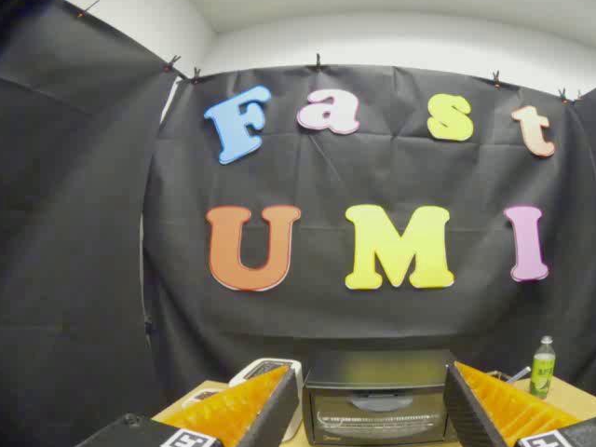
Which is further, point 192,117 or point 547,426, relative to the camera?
point 192,117

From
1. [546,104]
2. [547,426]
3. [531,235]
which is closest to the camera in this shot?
[547,426]

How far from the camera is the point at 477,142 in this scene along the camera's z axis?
94.6cm

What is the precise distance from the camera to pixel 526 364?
2.237 ft

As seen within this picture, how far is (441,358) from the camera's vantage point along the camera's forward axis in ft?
1.789

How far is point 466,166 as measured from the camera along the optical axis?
0.932 m

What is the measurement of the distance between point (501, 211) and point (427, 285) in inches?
15.92

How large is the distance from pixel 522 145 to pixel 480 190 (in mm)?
333

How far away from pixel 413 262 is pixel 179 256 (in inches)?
30.27

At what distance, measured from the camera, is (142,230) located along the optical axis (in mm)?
980

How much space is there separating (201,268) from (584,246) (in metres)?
1.387

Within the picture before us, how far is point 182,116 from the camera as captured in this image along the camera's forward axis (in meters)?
1.097

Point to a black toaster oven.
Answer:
(376,399)

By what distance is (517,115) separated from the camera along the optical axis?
3.070 feet

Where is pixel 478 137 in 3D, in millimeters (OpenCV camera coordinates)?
(658, -404, 951)

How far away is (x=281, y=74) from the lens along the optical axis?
112.9 centimetres

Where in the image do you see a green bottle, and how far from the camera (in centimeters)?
(543, 366), 45.4 centimeters

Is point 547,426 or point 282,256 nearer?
point 547,426

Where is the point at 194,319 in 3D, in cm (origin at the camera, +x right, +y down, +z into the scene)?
(-35.9, 34.2, 89.5)
